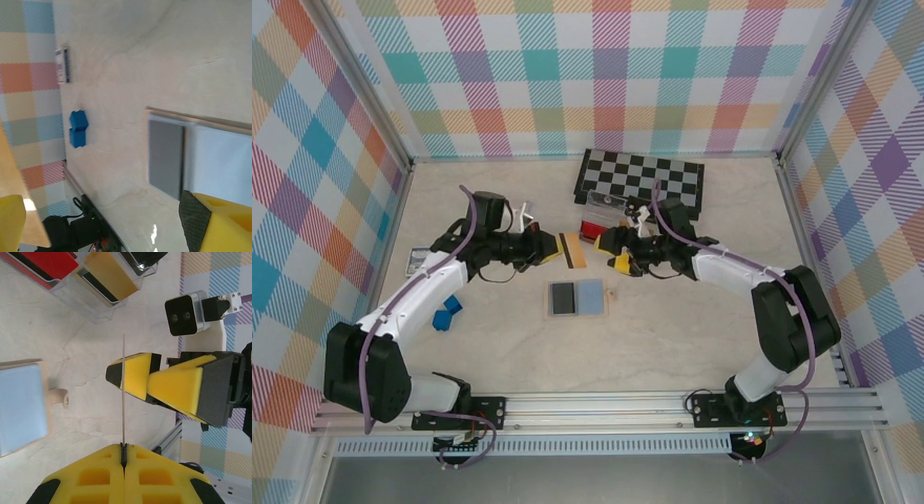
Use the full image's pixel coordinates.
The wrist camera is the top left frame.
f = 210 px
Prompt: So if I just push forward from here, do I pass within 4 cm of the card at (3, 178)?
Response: No

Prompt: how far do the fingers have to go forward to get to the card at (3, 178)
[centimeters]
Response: Approximately 3.2 cm

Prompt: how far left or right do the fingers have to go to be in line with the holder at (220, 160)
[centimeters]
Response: 10.5 cm right

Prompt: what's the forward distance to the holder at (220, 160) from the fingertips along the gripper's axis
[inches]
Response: Approximately 3.2 in

